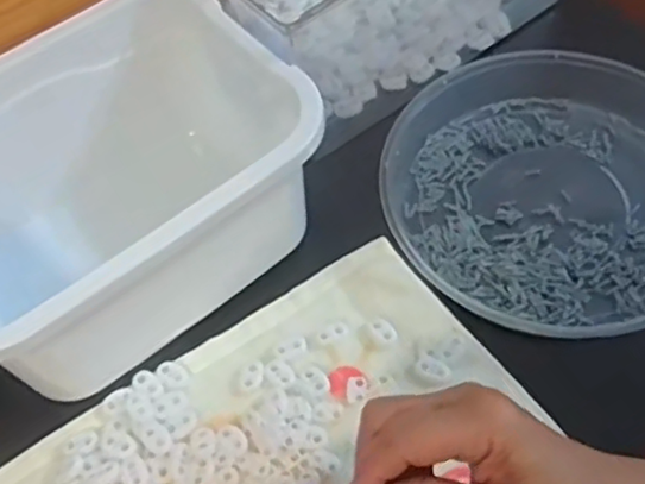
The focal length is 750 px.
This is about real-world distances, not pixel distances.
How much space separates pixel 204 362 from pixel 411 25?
1.069 ft

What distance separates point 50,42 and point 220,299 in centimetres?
20.1

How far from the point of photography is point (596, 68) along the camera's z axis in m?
0.562

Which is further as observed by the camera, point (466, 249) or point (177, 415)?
point (466, 249)

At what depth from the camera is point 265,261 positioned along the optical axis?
19.82 inches

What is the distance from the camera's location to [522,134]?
568 mm

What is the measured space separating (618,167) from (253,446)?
1.072ft

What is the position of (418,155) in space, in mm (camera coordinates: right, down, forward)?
(73, -64, 562)

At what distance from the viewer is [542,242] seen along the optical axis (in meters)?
0.512

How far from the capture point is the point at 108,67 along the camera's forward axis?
536mm

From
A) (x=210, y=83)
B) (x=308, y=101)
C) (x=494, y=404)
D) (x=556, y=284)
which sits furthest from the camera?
(x=210, y=83)

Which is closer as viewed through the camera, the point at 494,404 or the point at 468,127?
the point at 494,404

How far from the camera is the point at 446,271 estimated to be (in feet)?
1.647

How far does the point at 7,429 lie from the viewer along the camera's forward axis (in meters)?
0.579

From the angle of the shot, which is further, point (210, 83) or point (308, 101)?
point (210, 83)

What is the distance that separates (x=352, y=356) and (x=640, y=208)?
23.2 cm

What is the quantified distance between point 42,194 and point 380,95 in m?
0.266

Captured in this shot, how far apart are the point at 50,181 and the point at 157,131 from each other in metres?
0.085

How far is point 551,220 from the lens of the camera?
52.3 cm

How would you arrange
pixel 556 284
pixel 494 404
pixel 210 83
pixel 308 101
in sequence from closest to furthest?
pixel 494 404
pixel 308 101
pixel 556 284
pixel 210 83

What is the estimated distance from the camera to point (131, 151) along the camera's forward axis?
0.575m

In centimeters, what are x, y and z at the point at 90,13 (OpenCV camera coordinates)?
(-15.2, -15.0, 51.3)

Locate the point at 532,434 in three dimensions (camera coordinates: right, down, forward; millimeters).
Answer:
(94, 86, 327)
